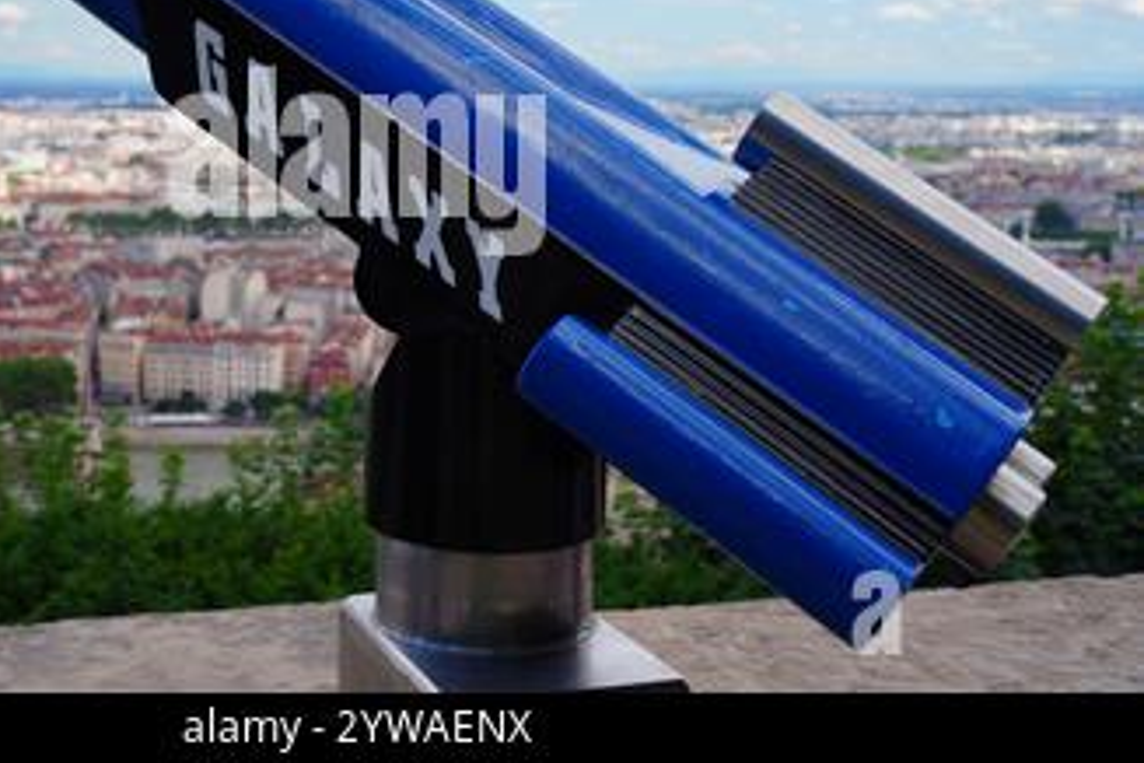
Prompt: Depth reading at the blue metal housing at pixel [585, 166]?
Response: 1.25 m

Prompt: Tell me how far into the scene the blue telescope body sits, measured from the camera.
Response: 1.23 m

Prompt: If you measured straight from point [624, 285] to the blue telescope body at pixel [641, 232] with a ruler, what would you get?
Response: 0.03 m

